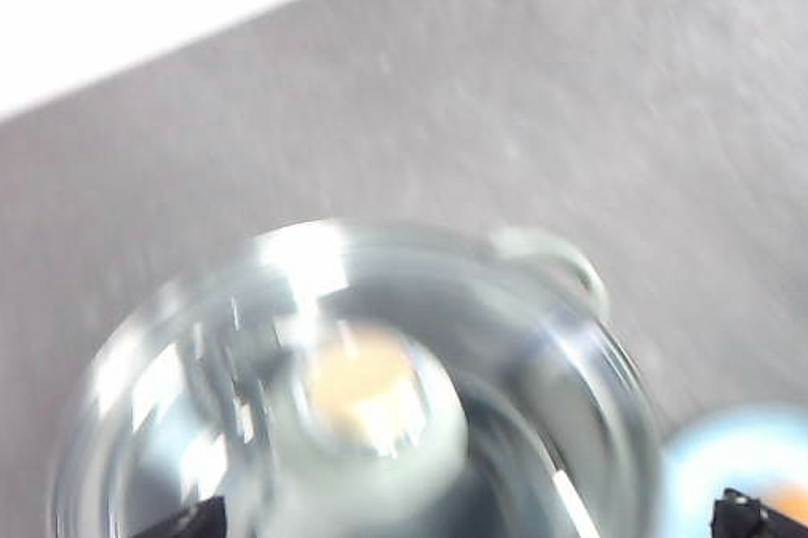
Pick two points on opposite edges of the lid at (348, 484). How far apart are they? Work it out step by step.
Real span: about 24.2 cm
Edges: (53, 484), (655, 484)
Span in the image = 655 - 53 = 602 px
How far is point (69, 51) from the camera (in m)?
0.591
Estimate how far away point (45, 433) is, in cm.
44.2
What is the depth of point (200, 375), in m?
0.323
